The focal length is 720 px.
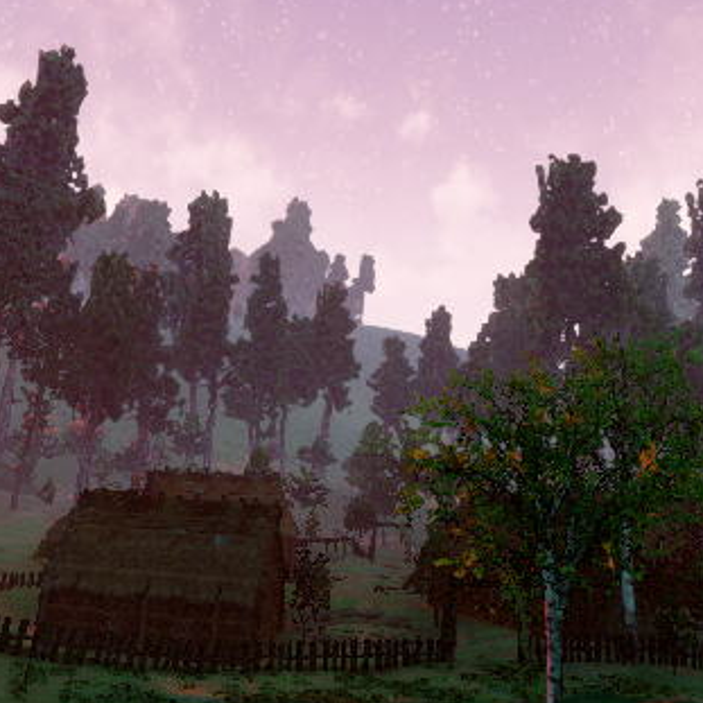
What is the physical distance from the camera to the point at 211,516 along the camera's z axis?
44775 millimetres

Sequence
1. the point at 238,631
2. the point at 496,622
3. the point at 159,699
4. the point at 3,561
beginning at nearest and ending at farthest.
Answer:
1. the point at 159,699
2. the point at 238,631
3. the point at 496,622
4. the point at 3,561

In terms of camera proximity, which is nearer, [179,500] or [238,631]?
[238,631]

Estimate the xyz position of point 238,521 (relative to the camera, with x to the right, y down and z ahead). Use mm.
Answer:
(-6950, 9822, 44423)

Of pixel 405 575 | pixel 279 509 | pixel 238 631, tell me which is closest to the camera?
pixel 238 631

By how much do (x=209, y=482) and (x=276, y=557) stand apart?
19410mm

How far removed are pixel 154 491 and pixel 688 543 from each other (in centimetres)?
4662

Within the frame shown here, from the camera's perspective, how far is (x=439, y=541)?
52.4m

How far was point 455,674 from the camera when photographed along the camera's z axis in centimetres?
3368

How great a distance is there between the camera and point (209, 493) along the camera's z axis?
212 feet

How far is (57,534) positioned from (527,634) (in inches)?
1306

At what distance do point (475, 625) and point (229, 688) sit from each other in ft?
82.1

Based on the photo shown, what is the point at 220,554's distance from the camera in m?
42.6

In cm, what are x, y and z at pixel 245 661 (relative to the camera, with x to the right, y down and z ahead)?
(-475, 1308, 3290)

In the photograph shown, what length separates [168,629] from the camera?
41.0 metres

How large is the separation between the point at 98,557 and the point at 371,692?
19750 millimetres

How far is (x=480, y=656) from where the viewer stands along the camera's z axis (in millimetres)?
36612

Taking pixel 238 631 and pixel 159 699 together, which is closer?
pixel 159 699

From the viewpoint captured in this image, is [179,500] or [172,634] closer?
[172,634]

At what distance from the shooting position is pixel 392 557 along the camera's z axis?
256 feet

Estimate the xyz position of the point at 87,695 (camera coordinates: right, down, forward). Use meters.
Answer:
(-9.61, 12.09, 27.17)

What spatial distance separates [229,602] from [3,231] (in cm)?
5306

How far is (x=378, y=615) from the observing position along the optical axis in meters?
54.0
